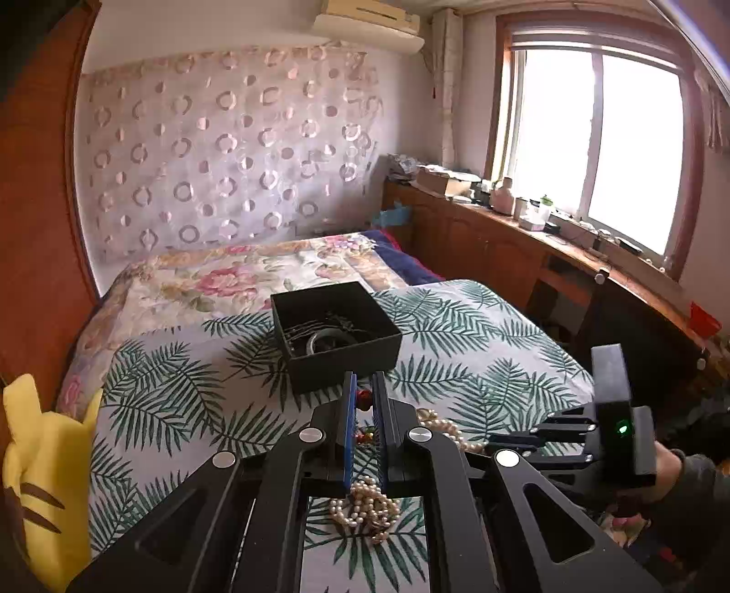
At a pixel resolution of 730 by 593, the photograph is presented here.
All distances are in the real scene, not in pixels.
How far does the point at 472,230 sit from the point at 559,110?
3.708 feet

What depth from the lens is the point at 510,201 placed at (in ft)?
4.825

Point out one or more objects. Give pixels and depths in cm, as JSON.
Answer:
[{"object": "white cloth", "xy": [456, 361], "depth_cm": 36.1}]

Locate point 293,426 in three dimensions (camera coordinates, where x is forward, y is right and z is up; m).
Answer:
(0.260, -0.072, -0.117)

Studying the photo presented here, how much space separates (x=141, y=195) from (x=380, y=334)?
2045 millimetres

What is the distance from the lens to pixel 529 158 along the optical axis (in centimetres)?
152.1

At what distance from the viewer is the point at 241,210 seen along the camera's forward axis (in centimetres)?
182.4

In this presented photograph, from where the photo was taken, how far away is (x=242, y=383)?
296 mm

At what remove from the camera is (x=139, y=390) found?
0.834ft

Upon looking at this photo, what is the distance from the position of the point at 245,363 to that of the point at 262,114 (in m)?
1.930

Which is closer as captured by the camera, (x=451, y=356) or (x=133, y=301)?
(x=451, y=356)

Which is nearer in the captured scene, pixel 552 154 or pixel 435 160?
pixel 552 154

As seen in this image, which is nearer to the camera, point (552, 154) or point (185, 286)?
point (185, 286)

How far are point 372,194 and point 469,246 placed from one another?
1023 mm

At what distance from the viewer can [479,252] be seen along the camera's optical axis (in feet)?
5.033

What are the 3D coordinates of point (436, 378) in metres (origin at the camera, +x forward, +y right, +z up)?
(0.331, 0.088, -0.084)

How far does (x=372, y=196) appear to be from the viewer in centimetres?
222.0

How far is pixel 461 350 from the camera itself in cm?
38.1
